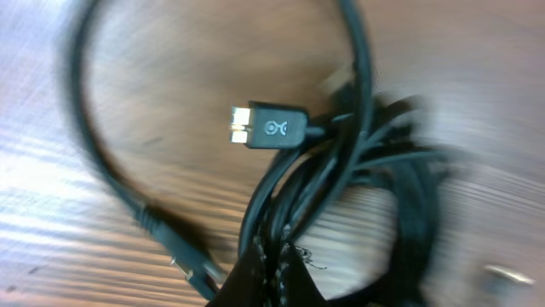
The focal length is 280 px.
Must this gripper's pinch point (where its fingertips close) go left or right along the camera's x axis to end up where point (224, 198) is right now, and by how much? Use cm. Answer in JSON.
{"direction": "left", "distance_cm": 2.4}

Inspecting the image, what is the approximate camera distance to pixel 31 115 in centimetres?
11.7

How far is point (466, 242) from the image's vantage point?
17.8 centimetres

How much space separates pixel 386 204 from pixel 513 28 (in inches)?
4.18

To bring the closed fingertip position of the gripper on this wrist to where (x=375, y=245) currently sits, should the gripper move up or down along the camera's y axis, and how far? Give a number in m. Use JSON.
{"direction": "down", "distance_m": 0.022}

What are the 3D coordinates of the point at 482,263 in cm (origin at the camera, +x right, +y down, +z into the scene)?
(14.3, 7.5, 18.7)

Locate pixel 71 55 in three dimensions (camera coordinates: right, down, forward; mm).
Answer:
(-82, -40, 111)

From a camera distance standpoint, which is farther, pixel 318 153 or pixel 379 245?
pixel 379 245

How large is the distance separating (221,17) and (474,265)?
219mm

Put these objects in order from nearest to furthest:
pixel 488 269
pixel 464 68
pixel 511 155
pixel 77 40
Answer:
pixel 77 40
pixel 464 68
pixel 511 155
pixel 488 269

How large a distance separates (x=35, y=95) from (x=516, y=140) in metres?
0.242

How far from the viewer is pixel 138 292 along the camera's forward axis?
0.156 metres

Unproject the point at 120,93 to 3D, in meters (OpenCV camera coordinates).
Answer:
(-0.066, -0.026, 0.118)

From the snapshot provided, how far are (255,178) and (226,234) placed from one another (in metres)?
0.037

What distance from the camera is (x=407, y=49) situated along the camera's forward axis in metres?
0.129

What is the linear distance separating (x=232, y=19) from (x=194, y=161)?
66mm

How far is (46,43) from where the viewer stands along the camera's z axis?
10.8 cm

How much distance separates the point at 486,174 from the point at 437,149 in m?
0.042

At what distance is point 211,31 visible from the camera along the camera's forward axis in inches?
4.52

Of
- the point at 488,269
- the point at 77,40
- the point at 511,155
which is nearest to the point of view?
the point at 77,40

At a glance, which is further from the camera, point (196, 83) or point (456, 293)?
point (456, 293)

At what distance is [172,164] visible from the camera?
13.3cm

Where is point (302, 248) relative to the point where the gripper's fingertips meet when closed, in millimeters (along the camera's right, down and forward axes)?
(18, 21, 65)

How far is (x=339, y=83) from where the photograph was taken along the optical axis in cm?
13.0

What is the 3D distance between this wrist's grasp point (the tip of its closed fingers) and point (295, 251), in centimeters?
1.7

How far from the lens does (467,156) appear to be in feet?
0.506

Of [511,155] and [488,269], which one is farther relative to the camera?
[488,269]
